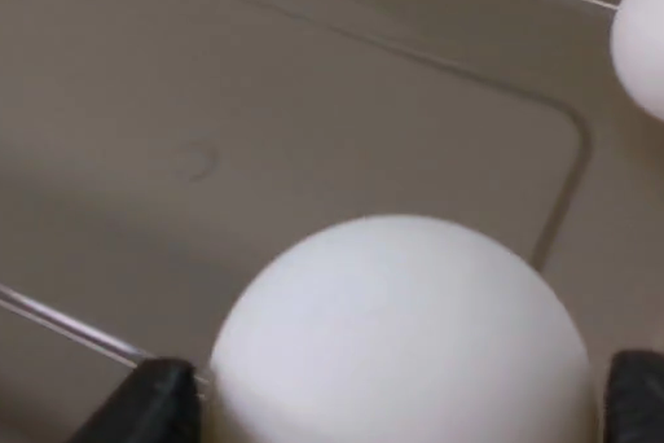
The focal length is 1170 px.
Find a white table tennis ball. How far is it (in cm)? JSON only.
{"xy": [405, 394], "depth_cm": 9.7}
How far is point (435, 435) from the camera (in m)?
0.097
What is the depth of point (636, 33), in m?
0.254
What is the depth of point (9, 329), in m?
0.263
